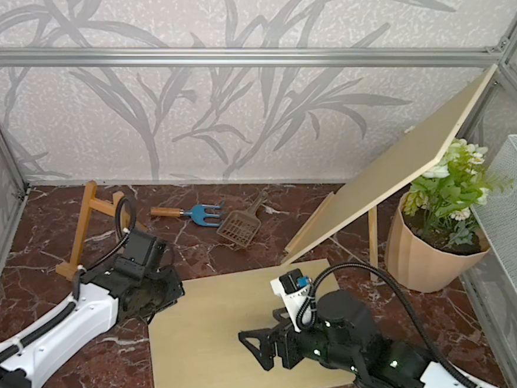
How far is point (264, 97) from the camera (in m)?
1.072
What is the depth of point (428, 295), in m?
1.002
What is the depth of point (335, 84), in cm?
104.3
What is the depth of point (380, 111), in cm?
110.2
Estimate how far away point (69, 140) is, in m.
1.156
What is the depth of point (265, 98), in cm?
107.4
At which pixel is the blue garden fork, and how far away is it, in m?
(199, 213), 1.160 m
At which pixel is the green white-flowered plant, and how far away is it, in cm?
(449, 196), 84.0 cm
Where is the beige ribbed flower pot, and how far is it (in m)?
(426, 251), 0.869 m
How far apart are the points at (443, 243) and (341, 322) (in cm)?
51.1
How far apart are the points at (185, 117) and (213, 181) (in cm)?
22.5
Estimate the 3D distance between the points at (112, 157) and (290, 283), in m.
0.718
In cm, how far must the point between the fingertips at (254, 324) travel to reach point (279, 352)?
9.6
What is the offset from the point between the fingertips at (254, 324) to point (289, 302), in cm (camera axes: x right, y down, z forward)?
4.7, -5.4, -8.0
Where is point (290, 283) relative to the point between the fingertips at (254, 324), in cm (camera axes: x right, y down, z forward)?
4.5, -8.6, -9.6
